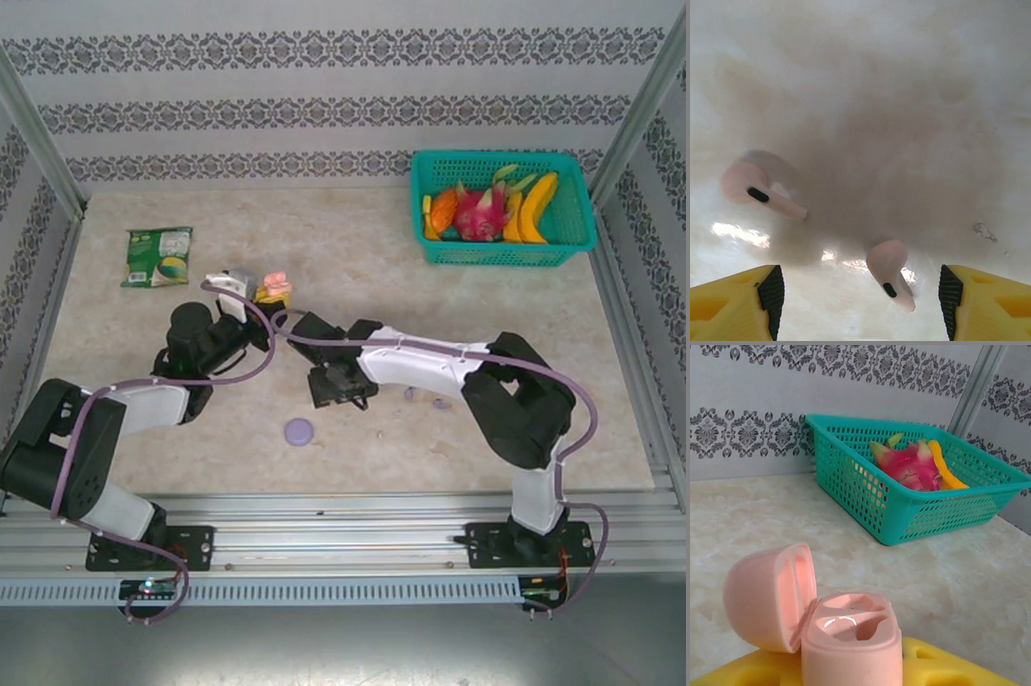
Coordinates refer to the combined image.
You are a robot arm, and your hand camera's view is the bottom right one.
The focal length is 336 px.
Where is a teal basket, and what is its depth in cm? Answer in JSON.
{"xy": [925, 517], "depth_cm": 45.9}
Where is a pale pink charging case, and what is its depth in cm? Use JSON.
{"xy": [849, 667], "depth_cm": 6.0}
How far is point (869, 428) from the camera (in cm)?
61.2
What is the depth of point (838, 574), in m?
0.394
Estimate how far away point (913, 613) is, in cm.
37.4
